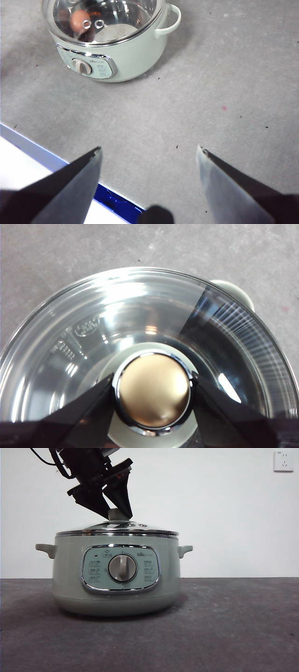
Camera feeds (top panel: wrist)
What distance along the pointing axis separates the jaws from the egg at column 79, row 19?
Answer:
About 37.5 cm along the axis.
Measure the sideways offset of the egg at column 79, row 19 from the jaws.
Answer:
Looks like 15.5 cm to the left.
